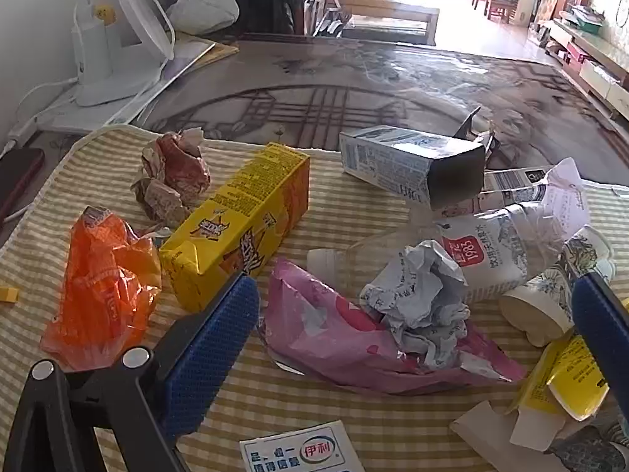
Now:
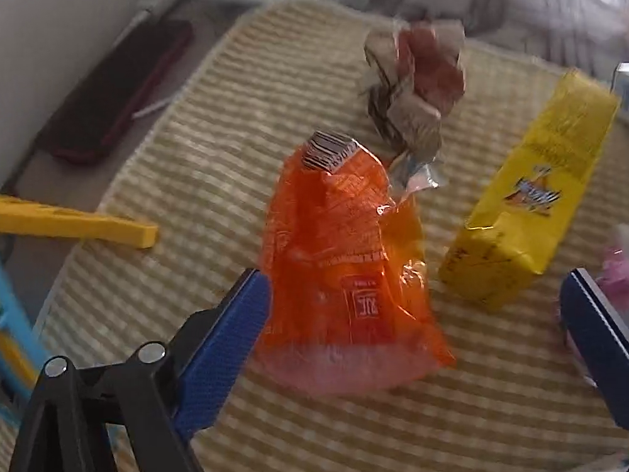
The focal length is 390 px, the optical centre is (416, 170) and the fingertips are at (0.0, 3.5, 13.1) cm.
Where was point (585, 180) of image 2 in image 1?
[256, 215]
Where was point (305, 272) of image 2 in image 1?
[83, 292]
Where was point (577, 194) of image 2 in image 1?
[242, 223]
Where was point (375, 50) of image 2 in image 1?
[146, 156]
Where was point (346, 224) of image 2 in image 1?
[99, 258]
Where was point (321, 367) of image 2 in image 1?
[95, 357]
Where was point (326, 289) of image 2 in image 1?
[95, 302]
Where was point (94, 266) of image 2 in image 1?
out of view
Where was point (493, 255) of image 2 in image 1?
[174, 265]
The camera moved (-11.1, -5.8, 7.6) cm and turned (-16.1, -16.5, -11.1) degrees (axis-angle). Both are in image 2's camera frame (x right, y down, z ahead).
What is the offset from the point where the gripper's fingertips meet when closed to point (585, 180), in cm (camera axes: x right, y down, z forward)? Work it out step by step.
Match in image 1: (256, 215)
Lens distortion: too large to triangulate
Depth by eye ≈ 17.3 cm
Right of the camera ≈ 8.1 cm
Down from the camera ≈ 0.5 cm
From the fingertips = (right, down, depth) − fingertips = (8.1, 0.5, 17.3) − (0.0, 3.5, 13.1) = (8.1, -3.0, 4.2) cm
Between the fingers? no
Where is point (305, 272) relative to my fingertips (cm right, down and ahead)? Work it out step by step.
Match in image 1: (83, 292)
Lens distortion: too large to triangulate
Depth by eye ≈ 14.3 cm
Right of the camera ≈ -4.3 cm
Down from the camera ≈ 4.0 cm
From the fingertips = (right, down, depth) − fingertips = (-4.3, 4.0, 14.3) − (0.0, 3.5, 13.1) = (-4.3, 0.5, 1.2) cm
Between the fingers? maybe
